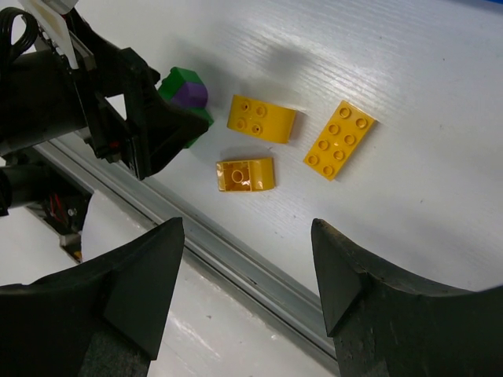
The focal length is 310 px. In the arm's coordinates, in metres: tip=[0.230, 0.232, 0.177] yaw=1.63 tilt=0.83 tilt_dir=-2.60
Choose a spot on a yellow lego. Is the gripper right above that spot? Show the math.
Yellow lego: at (255, 118)
Spot straight below the gripper: (330, 183)
Error right in the picture: about -0.059 m
Error up in the picture: about 0.060 m
Picture right, in the arm's axes = (cos(yaw), sin(yaw)) = (cos(1.63), sin(1.63)) = (-0.059, 0.998)
Picture up, in the arm's axes = (-sin(yaw), cos(yaw)) = (-0.998, -0.059)
Move = error right * picture right + error up * picture up = -0.059 * (-0.059, 0.998) + 0.060 * (-0.998, -0.059) = (-0.056, -0.062) m
New position = tip + move = (0.230, 0.232) + (-0.056, -0.062) = (0.174, 0.170) m
Distance to move = sqrt((-0.056)^2 + (-0.062)^2) = 0.084 m
Lined up (within 0.02 m)? 0.084 >= 0.02, so no
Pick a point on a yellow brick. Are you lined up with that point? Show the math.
Yellow brick: at (245, 176)
Spot straight below the gripper: (330, 183)
Error right in the picture: about -0.080 m
Error up in the picture: about 0.005 m
Picture right, in the arm's axes = (cos(yaw), sin(yaw)) = (cos(1.63), sin(1.63)) = (-0.059, 0.998)
Picture up, in the arm's axes = (-sin(yaw), cos(yaw)) = (-0.998, -0.059)
Move = error right * picture right + error up * picture up = -0.080 * (-0.059, 0.998) + 0.005 * (-0.998, -0.059) = (0.000, -0.080) m
New position = tip + move = (0.230, 0.232) + (0.000, -0.080) = (0.230, 0.152) m
Distance to move = sqrt(0.000^2 + (-0.080)^2) = 0.080 m
Lined up (within 0.02 m)? 0.080 >= 0.02, so no
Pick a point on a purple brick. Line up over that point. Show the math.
Purple brick: at (192, 94)
Spot straight below the gripper: (330, 183)
Error right in the picture: about -0.136 m
Error up in the picture: about 0.086 m
Picture right, in the arm's axes = (cos(yaw), sin(yaw)) = (cos(1.63), sin(1.63)) = (-0.059, 0.998)
Picture up, in the arm's axes = (-sin(yaw), cos(yaw)) = (-0.998, -0.059)
Move = error right * picture right + error up * picture up = -0.136 * (-0.059, 0.998) + 0.086 * (-0.998, -0.059) = (-0.078, -0.141) m
New position = tip + move = (0.230, 0.232) + (-0.078, -0.141) = (0.152, 0.091) m
Distance to move = sqrt((-0.078)^2 + (-0.141)^2) = 0.161 m
Lined up already (within 0.02 m)? 0.161 >= 0.02, so no
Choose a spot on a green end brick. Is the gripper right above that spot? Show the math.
Green end brick: at (178, 76)
Spot straight below the gripper: (330, 183)
Error right in the picture: about -0.148 m
Error up in the picture: about 0.104 m
Picture right, in the arm's axes = (cos(yaw), sin(yaw)) = (cos(1.63), sin(1.63)) = (-0.059, 0.998)
Picture up, in the arm's axes = (-sin(yaw), cos(yaw)) = (-0.998, -0.059)
Move = error right * picture right + error up * picture up = -0.148 * (-0.059, 0.998) + 0.104 * (-0.998, -0.059) = (-0.095, -0.154) m
New position = tip + move = (0.230, 0.232) + (-0.095, -0.154) = (0.135, 0.078) m
Distance to move = sqrt((-0.095)^2 + (-0.154)^2) = 0.181 m
Lined up (within 0.02 m)? 0.181 >= 0.02, so no
